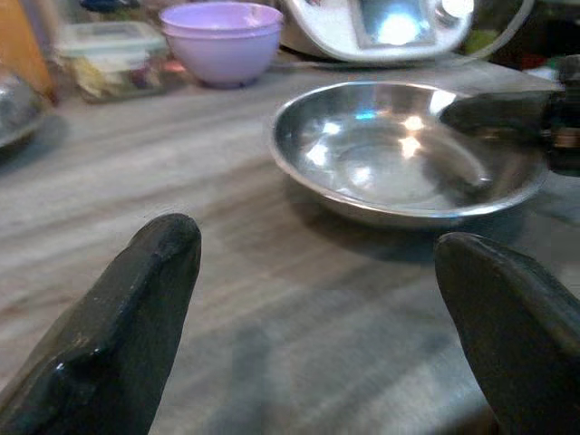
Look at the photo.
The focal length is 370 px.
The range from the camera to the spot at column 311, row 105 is 10.5in.
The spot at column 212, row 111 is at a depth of 14.3in.
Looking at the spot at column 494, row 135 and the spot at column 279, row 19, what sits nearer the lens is the spot at column 494, row 135.
